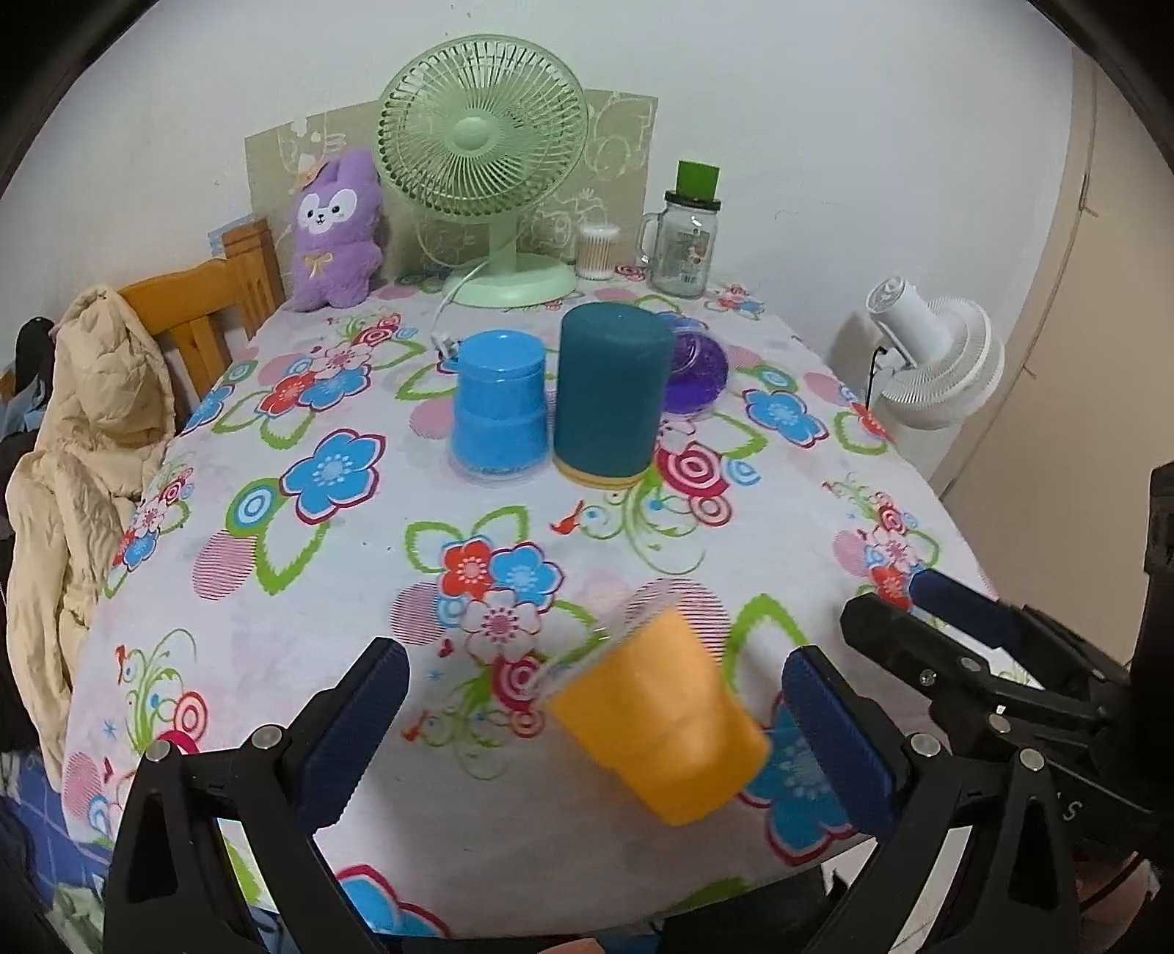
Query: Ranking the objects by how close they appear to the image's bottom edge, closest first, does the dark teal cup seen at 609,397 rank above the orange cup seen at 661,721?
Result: no
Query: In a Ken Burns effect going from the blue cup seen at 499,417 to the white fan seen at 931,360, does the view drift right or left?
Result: right
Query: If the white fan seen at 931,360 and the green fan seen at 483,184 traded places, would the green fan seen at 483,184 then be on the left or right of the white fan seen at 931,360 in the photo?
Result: right
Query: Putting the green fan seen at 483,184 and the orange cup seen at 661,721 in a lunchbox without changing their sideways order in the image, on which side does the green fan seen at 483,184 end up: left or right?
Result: left
